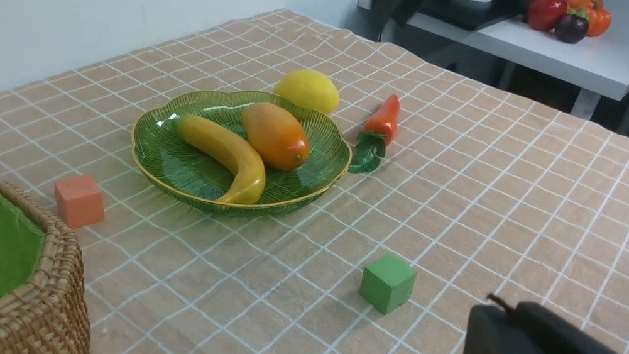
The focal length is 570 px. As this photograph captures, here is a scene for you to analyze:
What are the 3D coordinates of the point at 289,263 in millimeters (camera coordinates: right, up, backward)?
(-25, -88, -571)

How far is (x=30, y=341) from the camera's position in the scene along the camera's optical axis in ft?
1.049

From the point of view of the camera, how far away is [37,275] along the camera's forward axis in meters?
0.335

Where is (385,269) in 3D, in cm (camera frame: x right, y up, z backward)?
(6.6, -8.6, -53.0)

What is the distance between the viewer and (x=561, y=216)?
70.6cm

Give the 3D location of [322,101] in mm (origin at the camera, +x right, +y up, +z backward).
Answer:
(10, 97, -740)

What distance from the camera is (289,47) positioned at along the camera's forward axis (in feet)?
3.441

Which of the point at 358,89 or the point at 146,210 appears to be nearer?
the point at 146,210

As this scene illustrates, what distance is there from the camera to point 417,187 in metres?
0.717

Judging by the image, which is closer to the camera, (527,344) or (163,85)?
(527,344)

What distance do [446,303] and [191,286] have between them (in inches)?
9.71

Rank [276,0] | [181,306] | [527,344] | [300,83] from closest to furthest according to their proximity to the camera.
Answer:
[527,344]
[181,306]
[300,83]
[276,0]

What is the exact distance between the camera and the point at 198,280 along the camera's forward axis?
0.535 m

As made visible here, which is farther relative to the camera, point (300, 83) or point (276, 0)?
point (276, 0)

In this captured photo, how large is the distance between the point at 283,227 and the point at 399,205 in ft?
0.499

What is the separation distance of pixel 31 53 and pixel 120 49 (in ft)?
0.480

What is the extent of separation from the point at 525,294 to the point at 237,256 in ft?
0.955

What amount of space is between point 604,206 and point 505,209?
140mm

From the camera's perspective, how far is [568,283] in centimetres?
60.3

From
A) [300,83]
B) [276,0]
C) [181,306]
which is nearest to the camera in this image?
[181,306]

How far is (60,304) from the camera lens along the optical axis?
13.36 inches

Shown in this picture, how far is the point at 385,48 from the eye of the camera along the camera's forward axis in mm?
1108

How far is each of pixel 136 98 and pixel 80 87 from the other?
8.3cm
